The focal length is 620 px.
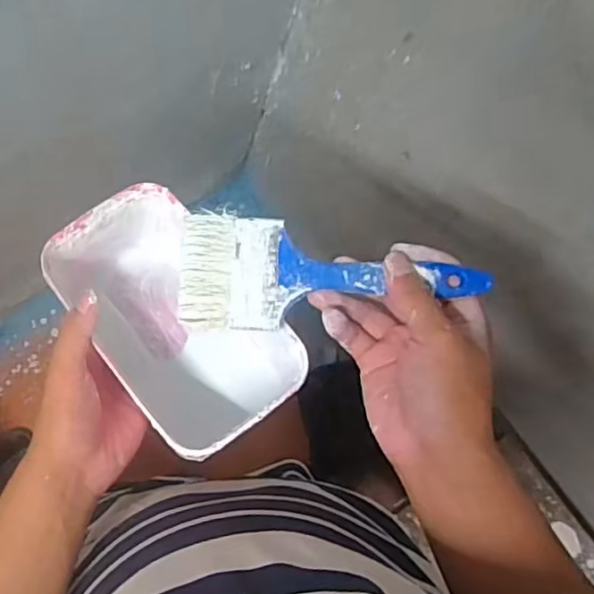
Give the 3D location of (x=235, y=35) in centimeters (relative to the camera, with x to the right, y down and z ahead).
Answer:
(-11.0, -40.1, 99.9)

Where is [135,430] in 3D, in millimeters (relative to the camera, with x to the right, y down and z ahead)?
(-122, 99, 437)

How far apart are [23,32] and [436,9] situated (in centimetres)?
48.3

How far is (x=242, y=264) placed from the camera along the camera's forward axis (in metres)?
0.410

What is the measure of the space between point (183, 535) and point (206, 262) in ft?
0.591

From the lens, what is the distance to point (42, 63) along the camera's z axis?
2.420 ft

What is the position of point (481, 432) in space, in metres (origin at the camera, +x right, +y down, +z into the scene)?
(0.098, 0.079, 0.380)

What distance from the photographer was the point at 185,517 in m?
0.419

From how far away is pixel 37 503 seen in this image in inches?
14.45

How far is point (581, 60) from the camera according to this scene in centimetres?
70.2

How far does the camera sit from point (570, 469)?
115.2cm

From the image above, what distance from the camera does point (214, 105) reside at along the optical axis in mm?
1157

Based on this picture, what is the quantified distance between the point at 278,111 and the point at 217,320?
3.109 feet

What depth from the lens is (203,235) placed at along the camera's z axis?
1.344ft

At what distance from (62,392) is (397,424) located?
21.2 centimetres

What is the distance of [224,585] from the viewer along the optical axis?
323 mm
